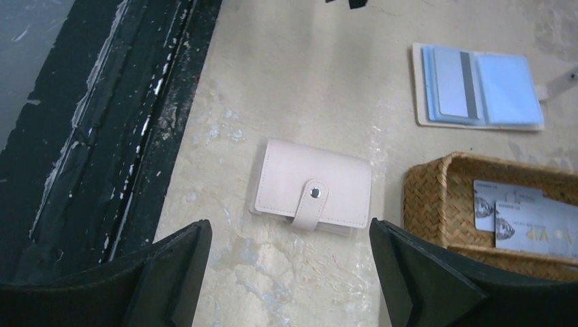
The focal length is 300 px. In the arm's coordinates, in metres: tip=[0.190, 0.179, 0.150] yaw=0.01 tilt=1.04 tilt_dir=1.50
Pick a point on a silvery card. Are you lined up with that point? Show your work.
Silvery card: pixel (490, 192)
Where the gripper would land if lowered straight down: (270, 248)
Gap right in the picture: about 0.238 m
Gap up in the picture: about 0.057 m
Picture right, in the arm's axes = (cos(yaw), sin(yaw)) = (cos(0.01), sin(0.01)) = (1.000, 0.010)
Picture up, in the arm's axes = (-sin(yaw), cos(yaw)) = (-0.010, 1.000)
Move = gap right * picture right + gap up * picture up = 0.238 * (1.000, 0.010) + 0.057 * (-0.010, 1.000) = (0.237, 0.059) m
New position = tip + move = (0.190, 0.179) + (0.237, 0.059) = (0.427, 0.238) m
Length of the move = sqrt(0.237^2 + 0.059^2) = 0.244 m
Lined up (within 0.02 m)? 0.244 >= 0.02, so no
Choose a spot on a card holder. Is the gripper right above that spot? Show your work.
Card holder: pixel (313, 187)
Where the gripper would land if lowered straight down: (270, 248)
Gap right in the picture: about 0.038 m
Gap up in the picture: about 0.054 m
Picture right, in the arm's axes = (cos(yaw), sin(yaw)) = (cos(0.01), sin(0.01)) = (1.000, 0.010)
Picture up, in the arm's axes = (-sin(yaw), cos(yaw)) = (-0.010, 1.000)
Move = gap right * picture right + gap up * picture up = 0.038 * (1.000, 0.010) + 0.054 * (-0.010, 1.000) = (0.037, 0.054) m
New position = tip + move = (0.190, 0.179) + (0.037, 0.054) = (0.227, 0.233) m
Length of the move = sqrt(0.037^2 + 0.054^2) = 0.065 m
Lined up (within 0.02 m)? 0.065 >= 0.02, so no
